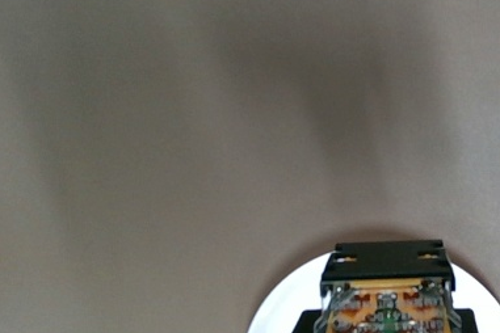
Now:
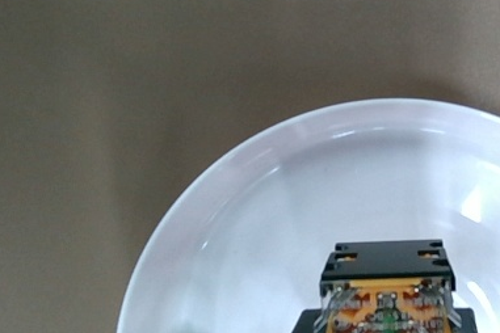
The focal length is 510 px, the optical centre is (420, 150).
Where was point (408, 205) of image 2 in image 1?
hidden
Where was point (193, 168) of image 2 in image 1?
[261, 287]
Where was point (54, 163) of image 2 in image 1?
[190, 294]
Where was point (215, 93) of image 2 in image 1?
[266, 248]
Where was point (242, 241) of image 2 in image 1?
[292, 322]
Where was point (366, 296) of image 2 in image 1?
moved
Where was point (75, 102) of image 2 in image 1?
[196, 262]
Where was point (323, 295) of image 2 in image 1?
moved
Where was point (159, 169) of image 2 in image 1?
[244, 290]
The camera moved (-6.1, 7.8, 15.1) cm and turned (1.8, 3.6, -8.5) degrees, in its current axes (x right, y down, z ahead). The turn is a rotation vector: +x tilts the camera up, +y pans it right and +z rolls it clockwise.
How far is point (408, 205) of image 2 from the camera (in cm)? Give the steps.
Match in image 1: hidden, so can't triangulate
Depth by eye ≈ 17.7 cm
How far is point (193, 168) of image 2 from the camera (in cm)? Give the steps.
Match in image 1: (261, 287)
Lens distortion: small
With the camera's turn undone = (261, 287) rotated by (-1.8, -3.6, 8.5) degrees = (203, 279)
Parallax in y = 279 - 168 = 111 px
Pixels from centre = 279 - 150 = 129 px
Depth = (focal length · move down - pixels from centre · move ahead) / parallax = (510 · 7.8 - 129 · 15.1) / 111 = (3978 - 1947.9) / 111 = 2030.1 / 111 = 18.3 cm
